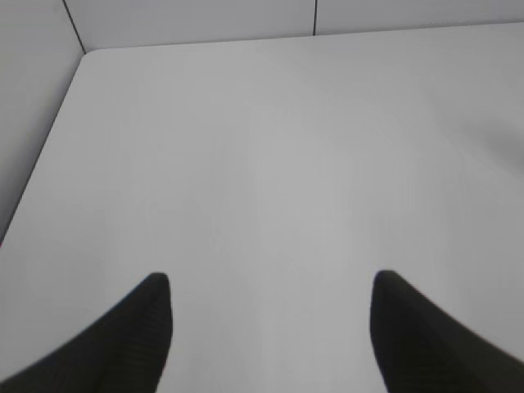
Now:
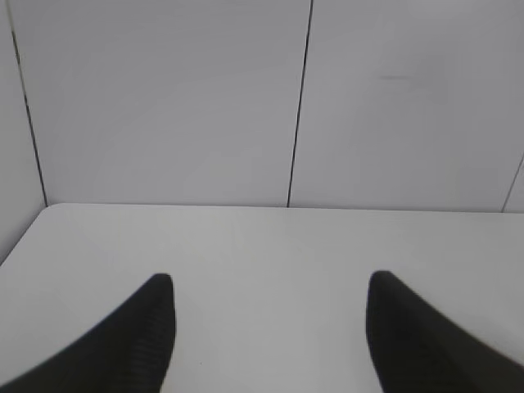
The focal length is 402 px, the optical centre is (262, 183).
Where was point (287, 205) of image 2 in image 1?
[314, 33]
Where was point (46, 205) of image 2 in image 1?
[84, 52]
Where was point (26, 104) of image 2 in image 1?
out of view
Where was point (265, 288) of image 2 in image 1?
[296, 109]
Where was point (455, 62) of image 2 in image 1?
out of view
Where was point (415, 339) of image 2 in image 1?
on the gripper
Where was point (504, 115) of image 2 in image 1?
out of view
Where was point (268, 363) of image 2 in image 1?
[301, 165]
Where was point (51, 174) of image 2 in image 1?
[83, 21]
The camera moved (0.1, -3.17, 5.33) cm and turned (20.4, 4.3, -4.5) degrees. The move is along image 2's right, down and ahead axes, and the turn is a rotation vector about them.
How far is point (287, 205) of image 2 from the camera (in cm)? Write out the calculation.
Same point in image 1: (314, 33)
Lens distortion: small
Corrected for the turn = (314, 33) rotated by (-20.4, -4.3, 4.5) degrees = (286, 186)
Parallax in y = 186 − 205 = -19 px
Pixels from centre = 186 − 183 = 3 px
Depth = (focal length × move down − pixels from centre × move ahead) / parallax = (402 × (-3.17) − 3 × 5.33) / (-19) = (-1274.34 − 15.99) / (-19) = -1290.33 / (-19) = 67.9 cm
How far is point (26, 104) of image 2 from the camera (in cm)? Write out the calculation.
Same point in image 1: out of view, so can't triangulate
Depth by eye ≈ 58.6 cm
